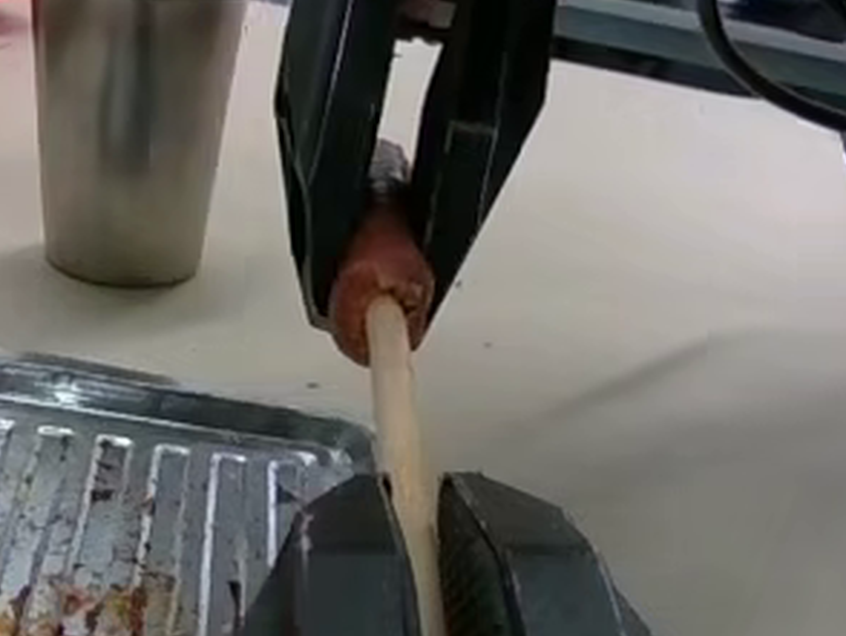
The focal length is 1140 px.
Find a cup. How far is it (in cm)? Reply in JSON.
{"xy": [136, 105], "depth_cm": 29.7}
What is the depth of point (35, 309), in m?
0.307
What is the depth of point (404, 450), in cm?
11.8
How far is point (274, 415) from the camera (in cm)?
25.5
